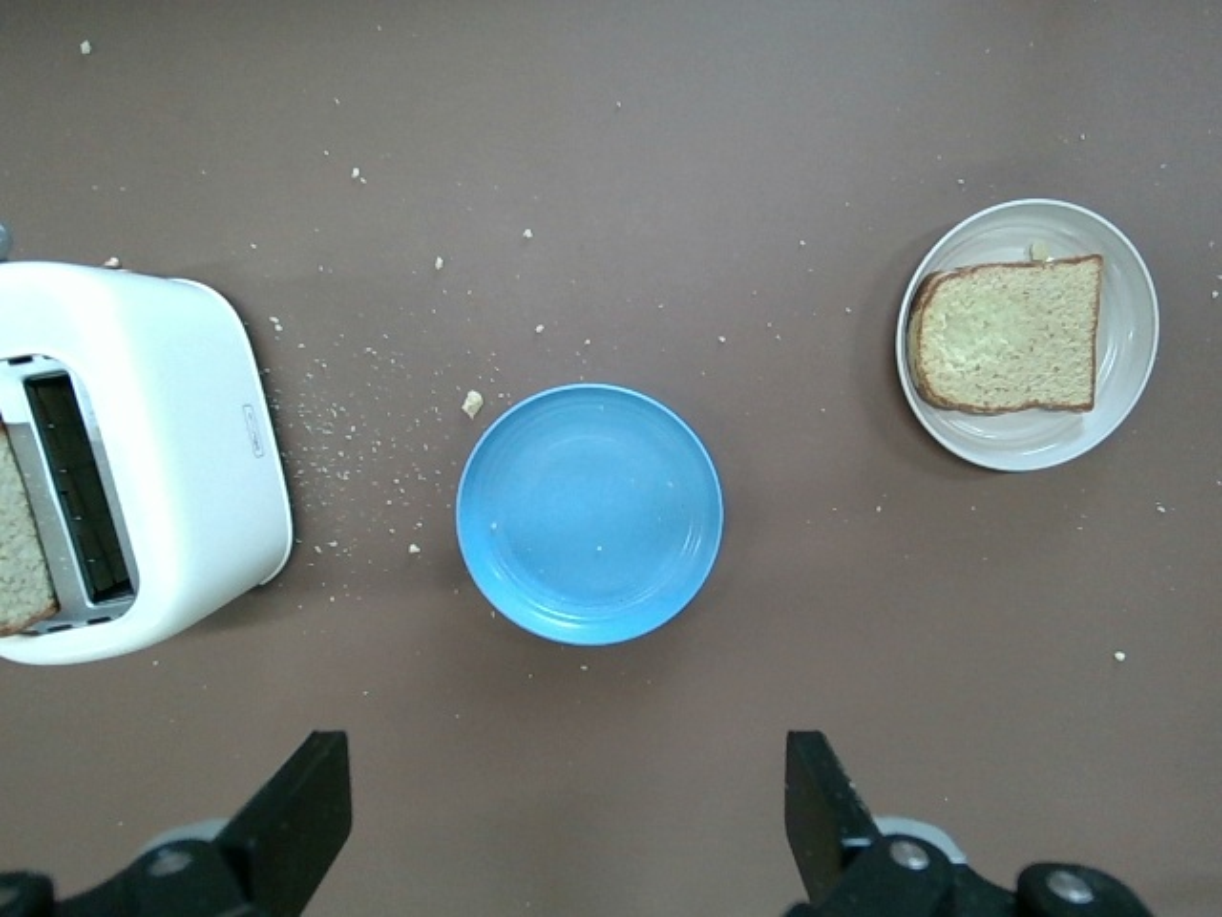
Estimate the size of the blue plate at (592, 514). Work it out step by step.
Real size ≈ 19.8 cm
Edge pixels: (457, 514), (722, 514)
Apparent size = 722 - 457 = 265 px
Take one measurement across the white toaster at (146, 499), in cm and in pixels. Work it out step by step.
Real size ≈ 22.1 cm
Edge pixels: (146, 276), (146, 646)
Apparent size = 646 - 276 = 370 px
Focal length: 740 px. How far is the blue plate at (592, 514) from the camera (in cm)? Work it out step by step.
Depth = focal length * real size / apparent size = 740 * 19.8 / 265 = 55.3 cm
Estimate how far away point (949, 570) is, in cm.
58.8
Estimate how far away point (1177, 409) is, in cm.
57.5
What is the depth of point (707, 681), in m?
0.59
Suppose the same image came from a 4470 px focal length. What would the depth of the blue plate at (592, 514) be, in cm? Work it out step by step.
Depth = focal length * real size / apparent size = 4470 * 19.8 / 265 = 334.0 cm
